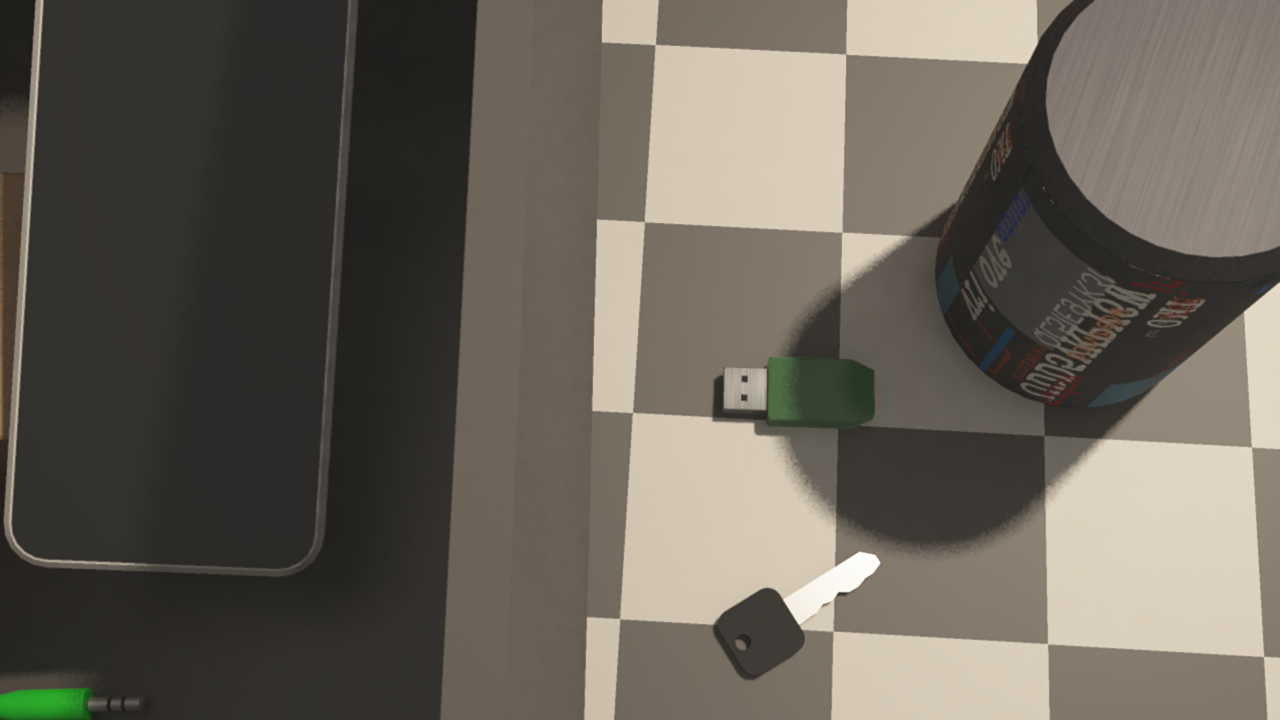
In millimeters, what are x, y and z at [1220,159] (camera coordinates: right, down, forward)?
(120, -42, 313)

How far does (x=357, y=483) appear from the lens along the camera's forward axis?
0.403 metres

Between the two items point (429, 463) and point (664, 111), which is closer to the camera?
point (429, 463)

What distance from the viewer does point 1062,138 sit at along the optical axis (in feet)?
1.031

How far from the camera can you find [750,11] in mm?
446

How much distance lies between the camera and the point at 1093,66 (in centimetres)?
31.9

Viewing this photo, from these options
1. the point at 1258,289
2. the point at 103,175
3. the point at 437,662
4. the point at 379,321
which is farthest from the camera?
the point at 379,321

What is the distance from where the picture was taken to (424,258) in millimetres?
422

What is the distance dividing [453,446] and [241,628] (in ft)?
0.237

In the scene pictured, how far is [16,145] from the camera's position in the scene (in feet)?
1.417

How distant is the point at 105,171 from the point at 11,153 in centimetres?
10.6

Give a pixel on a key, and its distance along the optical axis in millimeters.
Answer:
(786, 615), 393 millimeters

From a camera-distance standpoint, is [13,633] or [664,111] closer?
[13,633]

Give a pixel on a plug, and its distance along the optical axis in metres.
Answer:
(62, 704), 0.379 metres

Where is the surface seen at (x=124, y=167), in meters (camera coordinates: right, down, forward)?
(-0.118, -0.044, 0.344)

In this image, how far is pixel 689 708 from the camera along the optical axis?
0.389 metres

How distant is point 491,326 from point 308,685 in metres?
0.229

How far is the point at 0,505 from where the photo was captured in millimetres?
402
